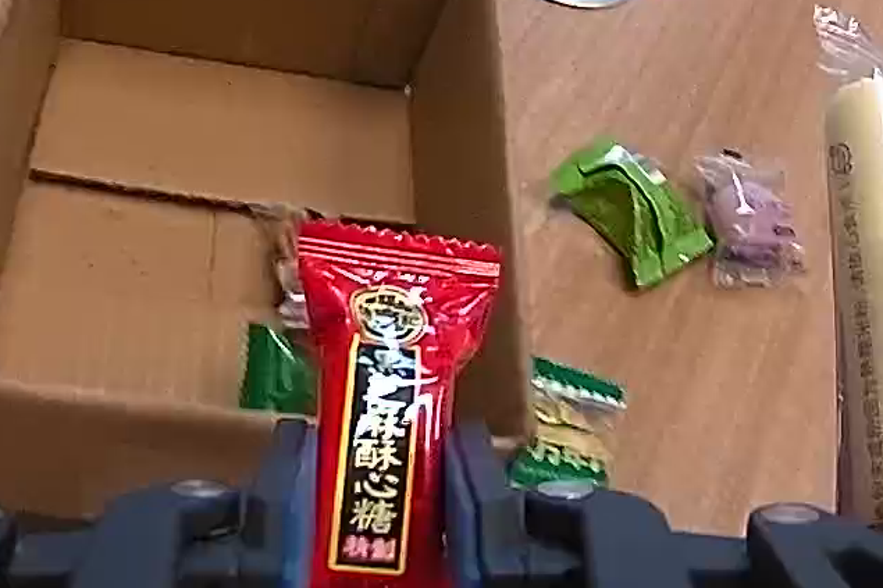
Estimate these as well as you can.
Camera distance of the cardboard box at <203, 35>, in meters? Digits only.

0.410

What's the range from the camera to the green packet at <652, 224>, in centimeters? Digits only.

40.7

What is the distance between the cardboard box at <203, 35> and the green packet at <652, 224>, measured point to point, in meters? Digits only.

0.196

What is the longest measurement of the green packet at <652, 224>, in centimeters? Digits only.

6.4

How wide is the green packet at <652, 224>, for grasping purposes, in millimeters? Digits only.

35

